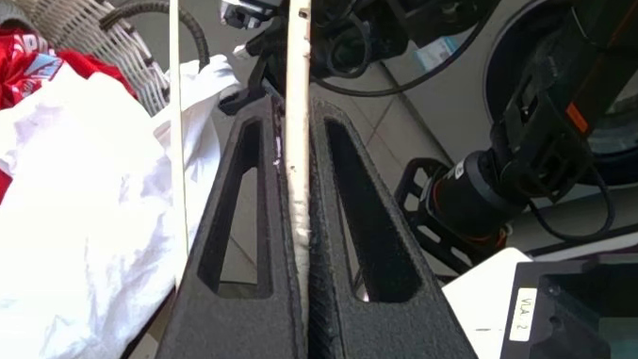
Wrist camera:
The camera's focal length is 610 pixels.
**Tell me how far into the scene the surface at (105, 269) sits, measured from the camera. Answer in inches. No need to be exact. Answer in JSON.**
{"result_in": 19}

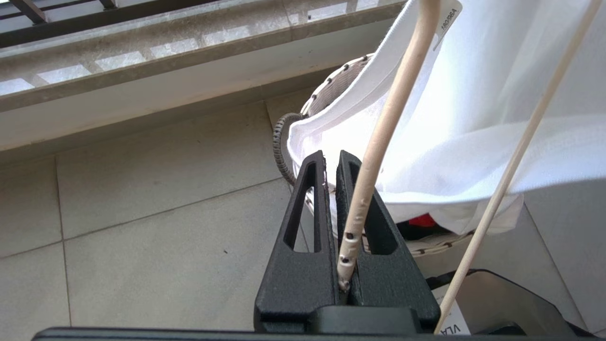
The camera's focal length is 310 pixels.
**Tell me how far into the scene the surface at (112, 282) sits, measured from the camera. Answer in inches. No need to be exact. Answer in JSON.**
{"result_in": 31}

